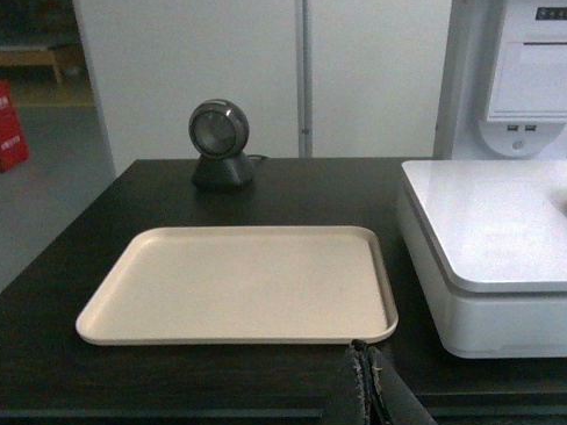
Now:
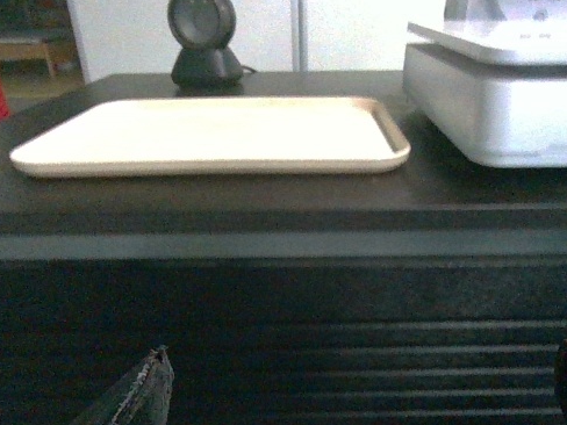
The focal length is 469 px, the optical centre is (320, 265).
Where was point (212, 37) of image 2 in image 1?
[228, 149]
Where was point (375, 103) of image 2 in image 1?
[372, 236]
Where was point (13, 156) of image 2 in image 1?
[77, 326]
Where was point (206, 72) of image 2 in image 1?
[223, 180]
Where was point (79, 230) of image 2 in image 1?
[138, 406]
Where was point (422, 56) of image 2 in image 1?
[410, 210]
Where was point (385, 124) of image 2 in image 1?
[379, 267]
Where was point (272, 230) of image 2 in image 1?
[288, 408]
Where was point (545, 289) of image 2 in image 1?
out of view
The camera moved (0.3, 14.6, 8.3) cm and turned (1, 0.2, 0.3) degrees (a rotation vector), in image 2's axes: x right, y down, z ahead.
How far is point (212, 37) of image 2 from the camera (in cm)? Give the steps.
Same point in image 1: (228, 149)
Lens distortion: small
With the camera's turn undone = (228, 149) rotated by (-1, -0.2, -0.3) degrees = (226, 158)
Disparity in y = 158 − 37 = 121 px
Pixels from centre = 158 − 265 = -107 px
Depth = (focal length × move down − pixels from centre × move ahead) ÷ disparity = (469 × 14.6 − (-107) × 8.3) ÷ 121 = (6847.4 − (-888.1)) ÷ 121 = 7735.5 ÷ 121 = 63.9 cm
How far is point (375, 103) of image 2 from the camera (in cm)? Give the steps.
Same point in image 1: (372, 236)
Lens distortion: small
With the camera's turn undone = (372, 236) rotated by (-1, -0.2, -0.3) degrees = (370, 244)
Disparity in y = 244 − 103 = 141 px
Pixels from centre = 244 − 265 = -21 px
Depth = (focal length × move down − pixels from centre × move ahead) ÷ disparity = (469 × 14.6 − (-21) × 8.3) ÷ 141 = (6847.4 − (-174.3)) ÷ 141 = 7021.7 ÷ 141 = 49.8 cm
